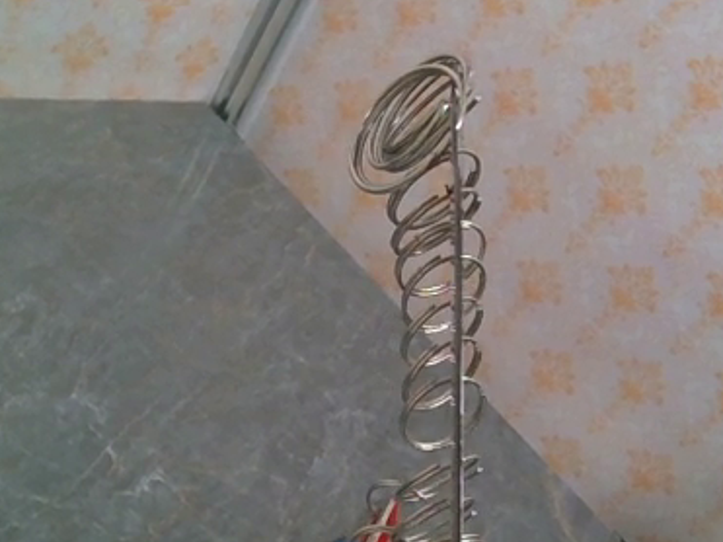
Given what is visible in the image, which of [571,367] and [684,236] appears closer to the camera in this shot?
[684,236]

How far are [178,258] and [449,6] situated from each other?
14.45 inches

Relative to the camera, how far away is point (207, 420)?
0.545 m

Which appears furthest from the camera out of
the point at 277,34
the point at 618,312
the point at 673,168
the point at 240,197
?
the point at 277,34

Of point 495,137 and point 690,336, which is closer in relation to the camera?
point 690,336

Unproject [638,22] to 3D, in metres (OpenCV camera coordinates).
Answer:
(0.247, -0.221, 0.677)

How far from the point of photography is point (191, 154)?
2.609 feet

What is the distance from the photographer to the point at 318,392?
626 millimetres

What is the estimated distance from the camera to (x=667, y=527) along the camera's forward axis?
0.729 meters

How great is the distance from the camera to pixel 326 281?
0.751 m

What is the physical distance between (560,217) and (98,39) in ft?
1.531

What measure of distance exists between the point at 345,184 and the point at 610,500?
1.481 ft

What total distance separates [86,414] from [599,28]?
1.762ft

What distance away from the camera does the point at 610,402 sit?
744 millimetres

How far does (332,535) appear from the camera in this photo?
52.2 centimetres

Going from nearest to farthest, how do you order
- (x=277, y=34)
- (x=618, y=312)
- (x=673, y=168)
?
(x=673, y=168)
(x=618, y=312)
(x=277, y=34)

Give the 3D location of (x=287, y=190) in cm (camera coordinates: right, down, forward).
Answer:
(-7.7, -8.5, 84.1)

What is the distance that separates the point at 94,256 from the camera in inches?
24.05

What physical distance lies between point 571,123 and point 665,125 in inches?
3.49

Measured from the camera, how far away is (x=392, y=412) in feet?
2.151

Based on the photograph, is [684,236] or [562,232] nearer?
[684,236]

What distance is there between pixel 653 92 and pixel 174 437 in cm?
49.8

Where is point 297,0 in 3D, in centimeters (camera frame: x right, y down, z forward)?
(-6.6, -28.9, 86.1)
